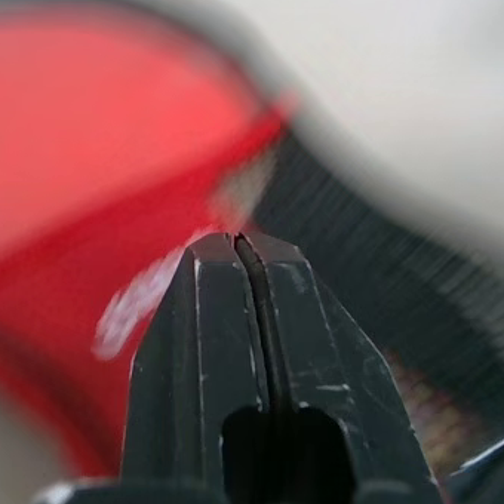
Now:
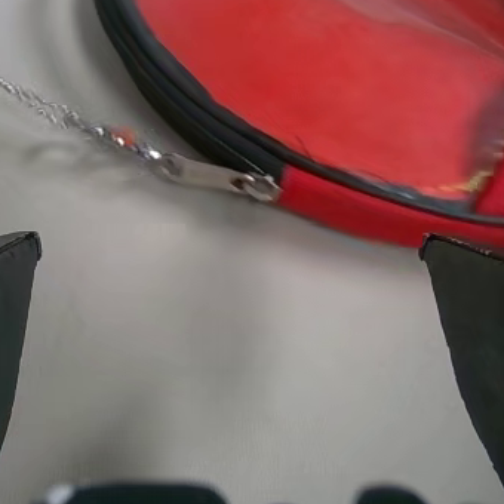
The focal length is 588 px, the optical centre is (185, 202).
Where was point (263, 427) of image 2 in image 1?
out of view
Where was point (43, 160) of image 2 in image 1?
out of view
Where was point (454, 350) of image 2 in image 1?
on the gripper
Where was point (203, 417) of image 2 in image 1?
out of view
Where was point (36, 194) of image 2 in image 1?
out of view
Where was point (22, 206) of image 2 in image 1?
out of view
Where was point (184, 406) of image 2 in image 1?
out of view
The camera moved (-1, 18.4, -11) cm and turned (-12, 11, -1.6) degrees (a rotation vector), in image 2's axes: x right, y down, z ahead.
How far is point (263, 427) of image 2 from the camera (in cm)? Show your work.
Match in image 1: out of view, so can't triangulate
Estimated depth ≈ 13.9 cm
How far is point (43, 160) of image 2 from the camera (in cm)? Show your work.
Match in image 1: out of view, so can't triangulate
Estimated depth ≈ 16.8 cm
